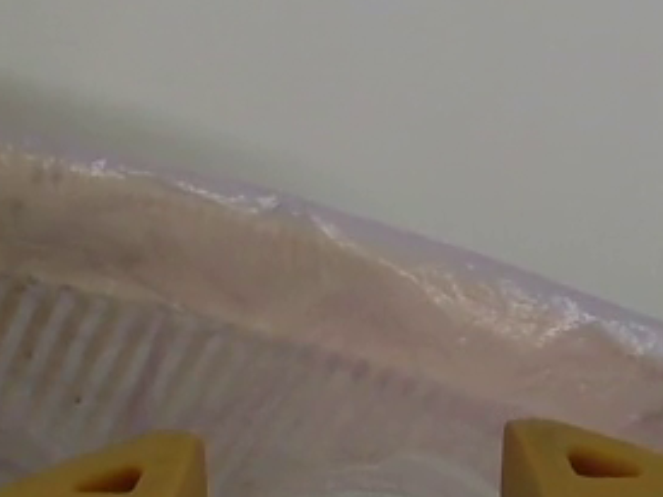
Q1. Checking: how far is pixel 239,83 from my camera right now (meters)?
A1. 0.373 m.

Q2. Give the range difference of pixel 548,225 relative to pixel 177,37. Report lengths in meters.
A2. 0.135 m.

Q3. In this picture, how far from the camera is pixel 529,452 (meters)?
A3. 0.090 m.

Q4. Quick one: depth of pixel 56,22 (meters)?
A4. 0.335 m.

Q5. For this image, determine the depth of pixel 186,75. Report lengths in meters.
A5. 0.364 m.

